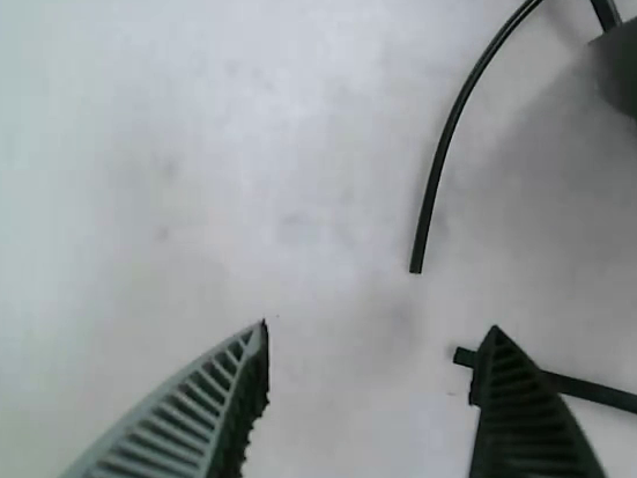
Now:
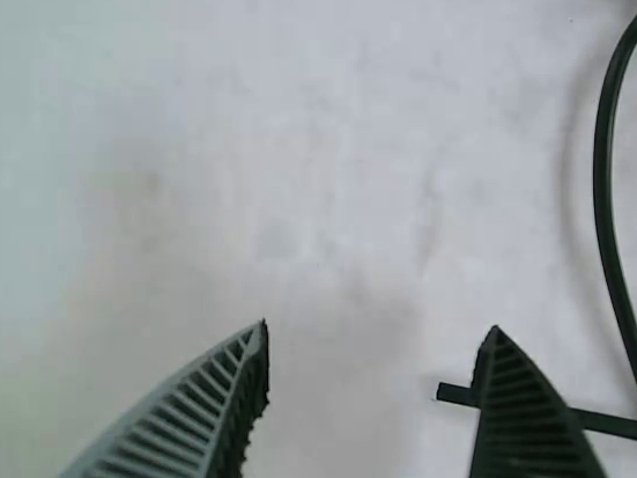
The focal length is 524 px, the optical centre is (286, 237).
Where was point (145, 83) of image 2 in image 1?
[159, 74]
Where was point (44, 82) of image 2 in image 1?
[57, 72]
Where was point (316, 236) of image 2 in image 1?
[332, 227]
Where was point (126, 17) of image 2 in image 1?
[140, 7]
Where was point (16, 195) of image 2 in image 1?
[29, 185]
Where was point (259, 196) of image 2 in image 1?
[274, 187]
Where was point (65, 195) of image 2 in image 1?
[78, 185]
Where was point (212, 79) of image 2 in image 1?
[227, 69]
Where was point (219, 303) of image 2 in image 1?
[233, 294]
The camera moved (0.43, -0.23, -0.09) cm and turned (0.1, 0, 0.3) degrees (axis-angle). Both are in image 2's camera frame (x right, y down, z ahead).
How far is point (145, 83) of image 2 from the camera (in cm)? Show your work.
In image 1: (159, 74)
Lens distortion: small
Corrected for the turn = (159, 74) rotated by (-0.1, 0, -0.3) degrees = (158, 76)
Shift in x = 158 - 145 = 13 px
Pixels from centre = 158 - 286 = -128 px
Depth = (focal length × move right - pixels from centre × move ahead) / shift = (524 × 0.43 - (-128) × (-0.09)) / 13 = (225.32 - 11.52) / 13 = 213.8 / 13 = 16.4 cm
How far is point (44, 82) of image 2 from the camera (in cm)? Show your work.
In image 1: (57, 72)
Lens distortion: small
Corrected for the turn = (57, 72) rotated by (-0.1, 0, -0.3) degrees = (56, 74)
Shift in x = 56 - 44 = 12 px
Pixels from centre = 56 - 286 = -230 px
Depth = (focal length × move right - pixels from centre × move ahead) / shift = (524 × 0.43 - (-230) × (-0.09)) / 12 = (225.32 - 20.7) / 12 = 204.62 / 12 = 17.1 cm
